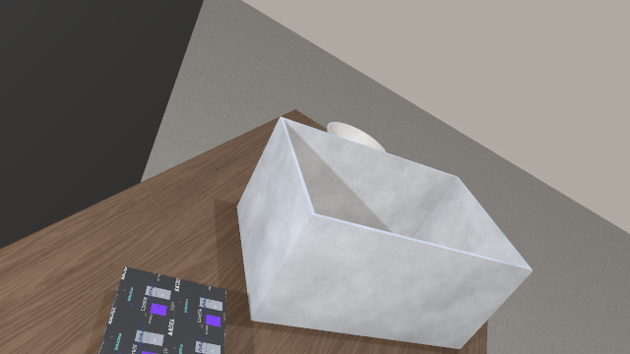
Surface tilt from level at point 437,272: 90 deg
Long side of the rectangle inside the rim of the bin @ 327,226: 29.0 cm
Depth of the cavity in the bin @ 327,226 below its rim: 14.6 cm
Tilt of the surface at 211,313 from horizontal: 0 deg
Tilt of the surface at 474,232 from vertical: 0 deg
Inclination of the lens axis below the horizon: 26 deg
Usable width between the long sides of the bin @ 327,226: 18.8 cm
